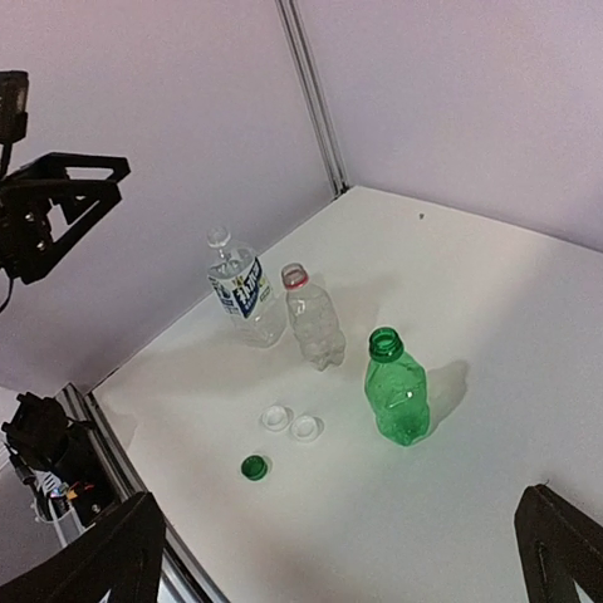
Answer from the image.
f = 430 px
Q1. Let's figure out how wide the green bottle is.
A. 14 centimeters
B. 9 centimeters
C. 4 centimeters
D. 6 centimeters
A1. D. 6 centimeters

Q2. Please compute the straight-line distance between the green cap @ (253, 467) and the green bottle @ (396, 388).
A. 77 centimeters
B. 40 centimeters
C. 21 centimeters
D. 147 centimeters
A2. C. 21 centimeters

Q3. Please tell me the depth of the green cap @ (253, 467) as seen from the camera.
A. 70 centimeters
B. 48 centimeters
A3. B. 48 centimeters

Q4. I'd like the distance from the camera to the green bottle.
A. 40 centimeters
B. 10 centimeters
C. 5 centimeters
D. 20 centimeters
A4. A. 40 centimeters

